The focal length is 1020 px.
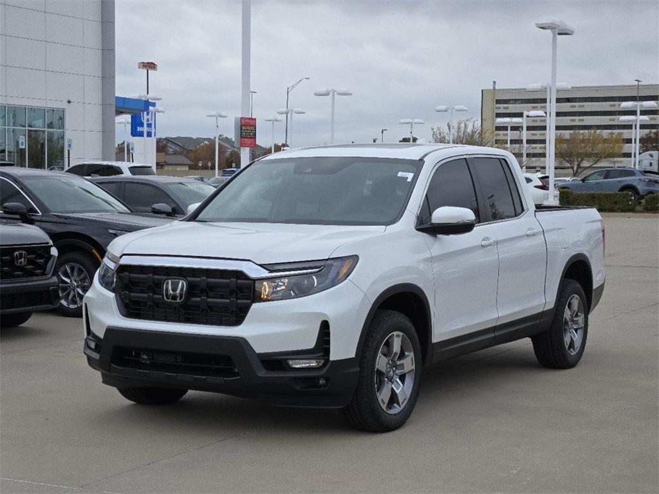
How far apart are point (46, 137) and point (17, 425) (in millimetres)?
43390

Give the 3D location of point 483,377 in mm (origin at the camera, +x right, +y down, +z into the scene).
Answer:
(1262, 1072, 8367)

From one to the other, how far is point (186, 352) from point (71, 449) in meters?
0.89

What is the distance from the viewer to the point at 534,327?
8203 mm

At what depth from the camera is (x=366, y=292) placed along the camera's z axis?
604cm

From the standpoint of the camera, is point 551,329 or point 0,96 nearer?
point 551,329

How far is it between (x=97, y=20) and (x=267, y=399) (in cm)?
4629

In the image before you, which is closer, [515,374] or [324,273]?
[324,273]

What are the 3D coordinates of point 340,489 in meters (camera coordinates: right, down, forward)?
(0.05, 1.23, 5.20)

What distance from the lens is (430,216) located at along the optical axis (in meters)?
7.06

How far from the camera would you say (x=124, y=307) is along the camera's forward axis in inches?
249

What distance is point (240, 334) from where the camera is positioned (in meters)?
5.86

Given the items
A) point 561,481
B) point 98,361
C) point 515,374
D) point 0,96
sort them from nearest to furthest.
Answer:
1. point 561,481
2. point 98,361
3. point 515,374
4. point 0,96

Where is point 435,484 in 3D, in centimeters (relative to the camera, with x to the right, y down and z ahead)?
(55, 123, 527)

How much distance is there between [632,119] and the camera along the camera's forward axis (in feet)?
229

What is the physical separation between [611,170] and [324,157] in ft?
138

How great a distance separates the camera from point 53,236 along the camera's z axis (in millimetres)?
11977

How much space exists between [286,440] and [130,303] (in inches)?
50.2

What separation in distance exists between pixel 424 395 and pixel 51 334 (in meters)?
4.68

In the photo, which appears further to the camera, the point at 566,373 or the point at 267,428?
the point at 566,373

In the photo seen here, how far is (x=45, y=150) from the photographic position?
158 feet

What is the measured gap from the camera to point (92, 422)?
6.68 m

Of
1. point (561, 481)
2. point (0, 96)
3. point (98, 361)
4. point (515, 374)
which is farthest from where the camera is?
point (0, 96)
